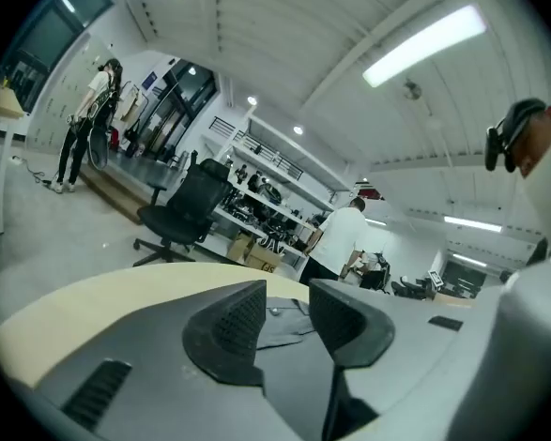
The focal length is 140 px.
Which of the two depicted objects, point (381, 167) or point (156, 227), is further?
point (381, 167)

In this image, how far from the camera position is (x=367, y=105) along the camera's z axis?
54.62 inches

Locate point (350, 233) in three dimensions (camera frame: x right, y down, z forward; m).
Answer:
(0.793, 0.141, 1.384)

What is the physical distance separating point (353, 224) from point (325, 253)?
434 millimetres

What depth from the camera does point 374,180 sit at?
8.931 feet

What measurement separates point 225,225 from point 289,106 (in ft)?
7.665

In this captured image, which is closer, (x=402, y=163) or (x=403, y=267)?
(x=402, y=163)

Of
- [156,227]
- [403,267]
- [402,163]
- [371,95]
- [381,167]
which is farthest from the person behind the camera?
[403,267]

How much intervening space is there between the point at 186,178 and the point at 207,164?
0.273 metres

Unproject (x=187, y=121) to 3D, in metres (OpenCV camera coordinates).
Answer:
(-4.064, -4.394, 5.033)

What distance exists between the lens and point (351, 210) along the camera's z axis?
1428 millimetres

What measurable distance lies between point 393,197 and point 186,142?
8452mm

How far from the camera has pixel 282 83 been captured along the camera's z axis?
1.792 metres

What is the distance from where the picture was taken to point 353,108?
5.191 ft

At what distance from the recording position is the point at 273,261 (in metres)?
1.790

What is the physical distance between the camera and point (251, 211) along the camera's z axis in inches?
73.83

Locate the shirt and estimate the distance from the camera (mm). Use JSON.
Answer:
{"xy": [282, 321], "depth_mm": 297}

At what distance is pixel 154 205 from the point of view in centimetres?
104.1
